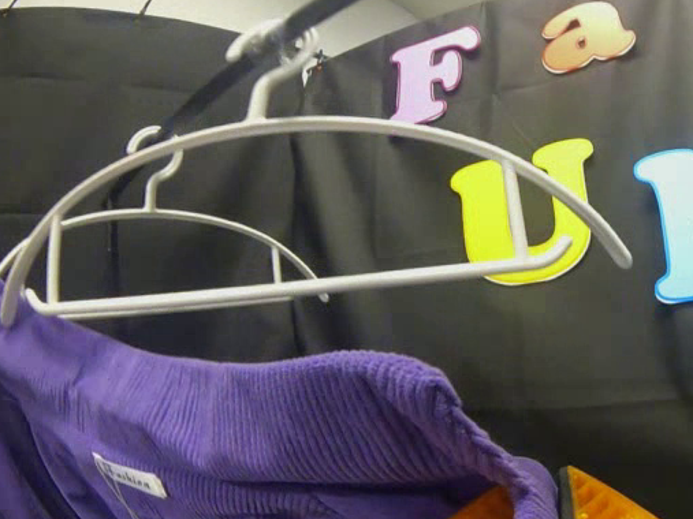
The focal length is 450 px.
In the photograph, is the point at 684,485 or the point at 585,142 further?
the point at 585,142

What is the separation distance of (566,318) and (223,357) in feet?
2.434

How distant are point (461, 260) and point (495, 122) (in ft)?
1.139

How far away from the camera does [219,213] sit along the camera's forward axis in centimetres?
110.9

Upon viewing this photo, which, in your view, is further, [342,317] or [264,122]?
[342,317]

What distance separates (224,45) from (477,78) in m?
0.841

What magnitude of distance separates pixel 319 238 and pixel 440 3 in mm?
2536

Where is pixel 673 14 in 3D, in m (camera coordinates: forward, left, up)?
(0.622, -0.623, 0.644)

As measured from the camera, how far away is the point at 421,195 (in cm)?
94.3

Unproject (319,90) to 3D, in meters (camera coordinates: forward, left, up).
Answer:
(1.318, 0.132, 0.588)

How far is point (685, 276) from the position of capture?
50.4 centimetres

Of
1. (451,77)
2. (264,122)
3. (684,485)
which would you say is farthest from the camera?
(451,77)

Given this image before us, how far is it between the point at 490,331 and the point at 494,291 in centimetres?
8.0

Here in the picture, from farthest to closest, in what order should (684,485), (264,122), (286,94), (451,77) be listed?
(286,94), (451,77), (684,485), (264,122)

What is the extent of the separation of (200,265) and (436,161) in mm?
616

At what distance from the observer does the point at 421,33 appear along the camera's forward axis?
1.089m

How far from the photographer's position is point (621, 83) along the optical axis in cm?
67.1

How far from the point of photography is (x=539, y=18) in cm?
85.2

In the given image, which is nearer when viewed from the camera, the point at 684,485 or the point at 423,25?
the point at 684,485

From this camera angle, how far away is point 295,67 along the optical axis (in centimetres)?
24.4

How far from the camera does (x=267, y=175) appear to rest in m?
1.230

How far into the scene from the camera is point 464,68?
954mm

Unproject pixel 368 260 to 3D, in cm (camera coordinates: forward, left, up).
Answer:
(100.1, -5.0, -0.2)
